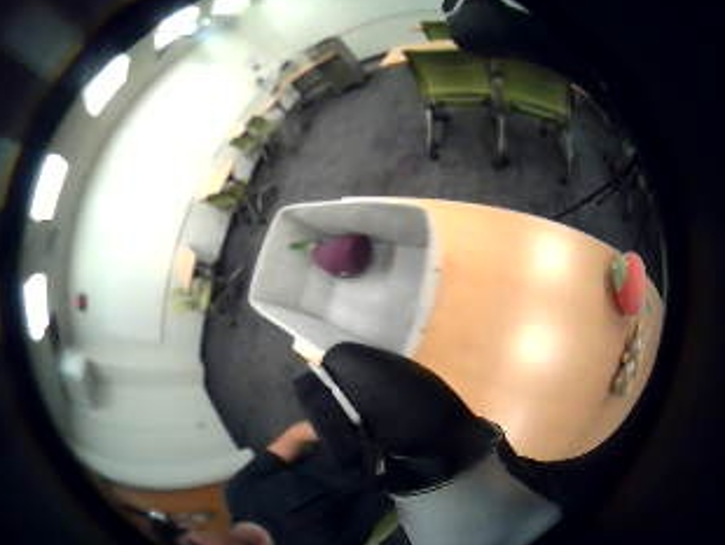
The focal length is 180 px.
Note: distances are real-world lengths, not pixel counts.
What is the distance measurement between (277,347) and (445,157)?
2.133 metres

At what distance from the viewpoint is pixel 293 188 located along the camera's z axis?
6.066 feet

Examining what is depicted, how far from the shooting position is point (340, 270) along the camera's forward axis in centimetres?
41.6

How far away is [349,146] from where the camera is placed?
1646 mm

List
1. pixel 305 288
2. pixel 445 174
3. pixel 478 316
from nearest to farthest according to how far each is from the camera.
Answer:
pixel 478 316, pixel 305 288, pixel 445 174

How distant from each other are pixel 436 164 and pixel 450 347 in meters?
1.385

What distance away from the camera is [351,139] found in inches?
65.32

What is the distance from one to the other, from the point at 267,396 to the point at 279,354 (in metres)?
0.513

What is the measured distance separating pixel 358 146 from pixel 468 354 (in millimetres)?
1928

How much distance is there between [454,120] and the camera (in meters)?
1.234

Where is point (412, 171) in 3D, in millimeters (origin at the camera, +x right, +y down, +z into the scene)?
(428, -775, 1315)

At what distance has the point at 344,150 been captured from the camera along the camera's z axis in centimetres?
166.3

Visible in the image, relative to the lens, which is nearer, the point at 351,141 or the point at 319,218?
the point at 319,218

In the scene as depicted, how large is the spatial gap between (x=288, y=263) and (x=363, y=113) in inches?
89.26

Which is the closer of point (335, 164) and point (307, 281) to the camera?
point (307, 281)

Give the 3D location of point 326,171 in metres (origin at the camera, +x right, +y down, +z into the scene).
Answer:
(-0.341, -1.054, 1.697)

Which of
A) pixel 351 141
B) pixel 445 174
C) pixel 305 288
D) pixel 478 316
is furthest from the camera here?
pixel 351 141

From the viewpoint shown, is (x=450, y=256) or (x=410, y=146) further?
(x=410, y=146)

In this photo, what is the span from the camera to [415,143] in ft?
4.442

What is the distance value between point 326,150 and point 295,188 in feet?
1.871

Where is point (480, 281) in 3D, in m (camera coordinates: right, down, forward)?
(0.236, 0.022, 0.339)

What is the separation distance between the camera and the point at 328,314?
48.1 centimetres

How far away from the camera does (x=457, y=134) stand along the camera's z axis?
47.70 inches
